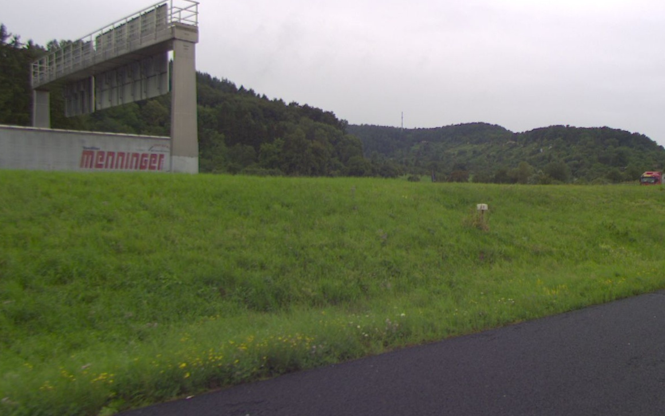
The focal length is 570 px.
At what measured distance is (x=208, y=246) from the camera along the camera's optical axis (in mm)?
9932

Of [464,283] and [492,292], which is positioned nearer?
[492,292]

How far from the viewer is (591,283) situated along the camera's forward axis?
9.47 meters

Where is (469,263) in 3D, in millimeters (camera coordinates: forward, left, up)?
(11807, -2897, -1130)

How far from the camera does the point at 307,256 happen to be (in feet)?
33.8

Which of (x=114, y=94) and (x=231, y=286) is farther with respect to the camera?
(x=114, y=94)

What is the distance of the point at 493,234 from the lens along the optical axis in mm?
14253

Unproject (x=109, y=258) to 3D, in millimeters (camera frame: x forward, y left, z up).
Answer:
(8755, 3310, -715)

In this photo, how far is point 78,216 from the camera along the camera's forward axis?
10.4m

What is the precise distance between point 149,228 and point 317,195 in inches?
222

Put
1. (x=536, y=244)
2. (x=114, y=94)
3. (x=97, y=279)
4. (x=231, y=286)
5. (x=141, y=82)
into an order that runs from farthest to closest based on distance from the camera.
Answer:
1. (x=114, y=94)
2. (x=141, y=82)
3. (x=536, y=244)
4. (x=231, y=286)
5. (x=97, y=279)

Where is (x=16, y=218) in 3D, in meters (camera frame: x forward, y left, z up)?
(9.77, 5.20, -0.16)

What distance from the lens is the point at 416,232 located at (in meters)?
12.9

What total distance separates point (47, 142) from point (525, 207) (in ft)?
80.1

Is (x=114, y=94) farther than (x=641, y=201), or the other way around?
(x=114, y=94)

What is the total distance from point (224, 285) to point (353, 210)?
5980 millimetres

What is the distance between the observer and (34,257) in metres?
8.45

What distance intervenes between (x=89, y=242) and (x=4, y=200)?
8.61ft

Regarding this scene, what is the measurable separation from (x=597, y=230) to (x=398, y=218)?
260 inches

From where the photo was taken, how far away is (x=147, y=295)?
7983 mm

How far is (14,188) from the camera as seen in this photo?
1139 cm

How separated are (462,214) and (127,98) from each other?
20718 mm

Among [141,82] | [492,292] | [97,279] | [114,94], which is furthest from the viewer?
[114,94]
